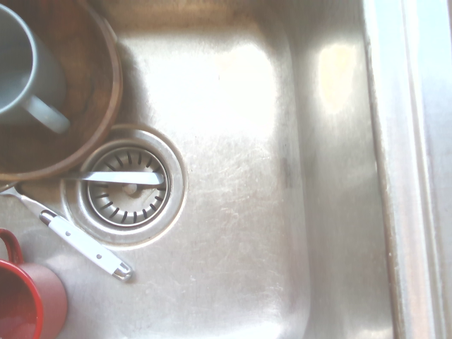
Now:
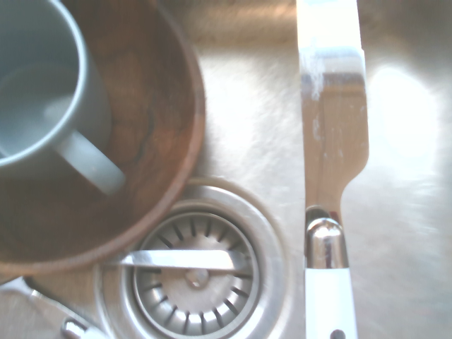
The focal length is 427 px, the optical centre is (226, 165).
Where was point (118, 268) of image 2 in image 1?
[75, 181]
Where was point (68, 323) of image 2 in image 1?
[43, 213]
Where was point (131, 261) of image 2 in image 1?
[84, 177]
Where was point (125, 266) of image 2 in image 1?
[80, 181]
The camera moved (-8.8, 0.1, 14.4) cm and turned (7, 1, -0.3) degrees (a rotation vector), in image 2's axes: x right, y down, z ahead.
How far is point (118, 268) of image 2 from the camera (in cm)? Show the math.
In image 1: (75, 181)
Lens distortion: small
Without the rotation = (75, 181) rotated by (-7, -1, 0.3) degrees = (64, 233)
Parallax in x = 64 - 118 = -54 px
Pixels from centre = 64 - 226 = -162 px
Depth = (focal length · move right - pixels from centre · move ahead) / parallax = (427 · (-8.8) - (-162) · 14.4) / (-54) = (-3757.6 - (-2332.8)) / (-54) = -1424.8 / (-54) = 26.4 cm
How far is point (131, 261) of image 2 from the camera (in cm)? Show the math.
In image 1: (84, 177)
Lens distortion: small
Without the rotation = (84, 177) rotated by (-7, -1, 0.3) degrees = (74, 229)
Parallax in x = 74 - 131 = -57 px
Pixels from centre = 74 - 226 = -152 px
Depth = (focal length · move right - pixels from centre · move ahead) / parallax = (427 · (-8.8) - (-152) · 14.4) / (-57) = (-3757.6 - (-2188.8)) / (-57) = -1568.8 / (-57) = 27.5 cm
